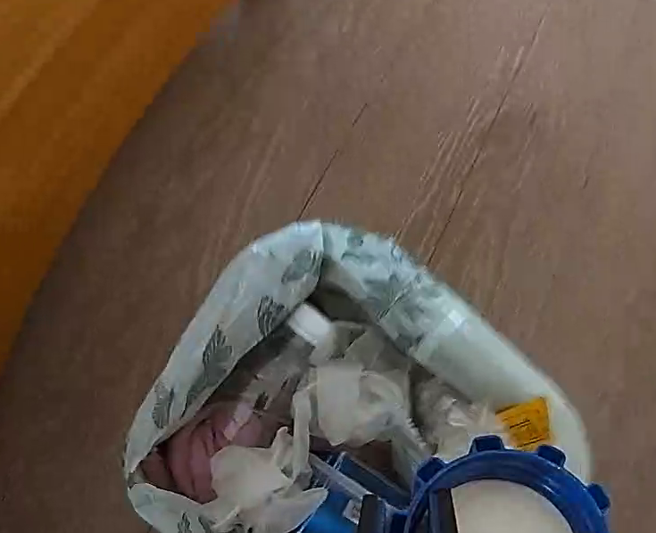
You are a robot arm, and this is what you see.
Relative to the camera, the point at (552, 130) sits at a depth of 654 millimetres.
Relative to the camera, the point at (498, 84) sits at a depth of 663 millimetres.
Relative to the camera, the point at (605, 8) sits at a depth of 755 millimetres.
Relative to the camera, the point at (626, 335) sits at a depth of 585 millimetres.
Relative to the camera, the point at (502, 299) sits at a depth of 575 millimetres.
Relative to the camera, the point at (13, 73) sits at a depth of 273 millimetres.
